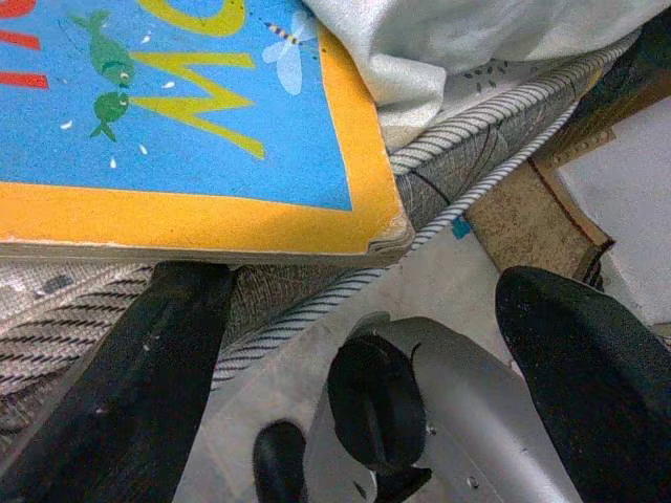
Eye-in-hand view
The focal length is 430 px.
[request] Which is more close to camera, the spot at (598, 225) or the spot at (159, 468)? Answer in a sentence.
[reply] Between the spot at (159, 468) and the spot at (598, 225), the nearer to the camera turns out to be the spot at (159, 468).
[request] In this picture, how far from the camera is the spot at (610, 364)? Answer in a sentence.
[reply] Along the camera's viewing axis, the spot at (610, 364) is 0.066 metres out.
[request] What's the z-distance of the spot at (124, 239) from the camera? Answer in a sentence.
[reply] The distance between the lens and the spot at (124, 239) is 0.075 metres.
